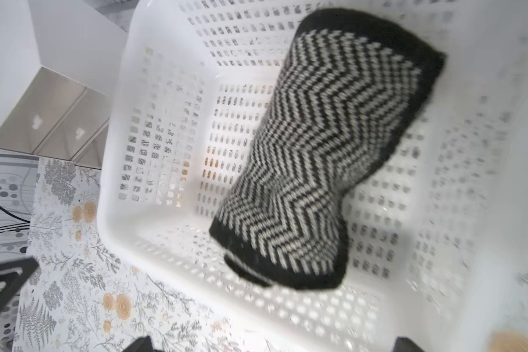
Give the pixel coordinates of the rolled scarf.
column 312, row 150
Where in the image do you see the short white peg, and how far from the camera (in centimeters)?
Not found
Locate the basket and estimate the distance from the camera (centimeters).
column 122, row 142, 28.3 centimetres
